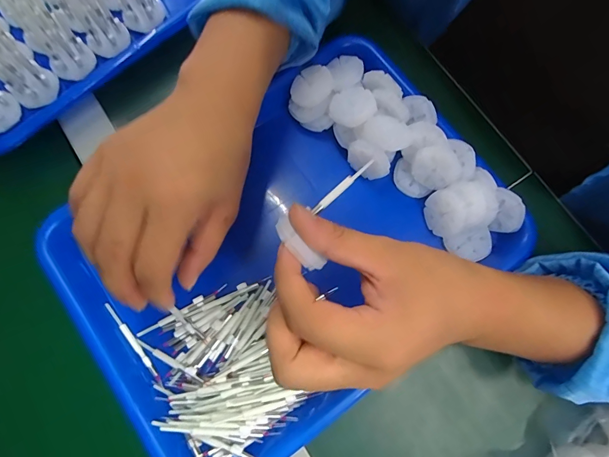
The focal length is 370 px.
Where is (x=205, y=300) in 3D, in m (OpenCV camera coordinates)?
(-0.079, 0.058, 0.291)

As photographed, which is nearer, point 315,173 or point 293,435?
point 293,435

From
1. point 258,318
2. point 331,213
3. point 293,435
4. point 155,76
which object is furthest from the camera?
point 155,76

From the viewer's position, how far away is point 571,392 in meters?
0.224

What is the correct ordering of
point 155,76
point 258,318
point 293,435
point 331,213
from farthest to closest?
point 155,76, point 331,213, point 258,318, point 293,435

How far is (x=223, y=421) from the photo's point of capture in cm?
25.4

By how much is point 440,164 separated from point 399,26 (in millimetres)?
191

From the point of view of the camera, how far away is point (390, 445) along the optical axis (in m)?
0.281

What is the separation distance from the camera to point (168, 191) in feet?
0.690

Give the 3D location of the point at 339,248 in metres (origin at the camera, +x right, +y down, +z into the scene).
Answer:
(0.019, 0.011, 0.199)

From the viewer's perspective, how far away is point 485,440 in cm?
27.9

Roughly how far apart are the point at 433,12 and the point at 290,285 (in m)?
0.285

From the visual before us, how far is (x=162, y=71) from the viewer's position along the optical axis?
0.366m

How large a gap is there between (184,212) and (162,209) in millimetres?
13

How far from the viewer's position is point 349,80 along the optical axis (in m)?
0.318

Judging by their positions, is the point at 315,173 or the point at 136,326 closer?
the point at 136,326

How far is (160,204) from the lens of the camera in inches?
8.14

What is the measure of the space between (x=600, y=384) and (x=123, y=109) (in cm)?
43.7

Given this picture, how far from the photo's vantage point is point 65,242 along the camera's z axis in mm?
288

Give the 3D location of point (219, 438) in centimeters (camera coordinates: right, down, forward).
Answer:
(-5.9, 14.5, 25.2)

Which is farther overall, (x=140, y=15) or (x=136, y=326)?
(x=140, y=15)

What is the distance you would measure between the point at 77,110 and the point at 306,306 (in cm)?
29.6

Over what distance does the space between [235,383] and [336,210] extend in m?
0.164
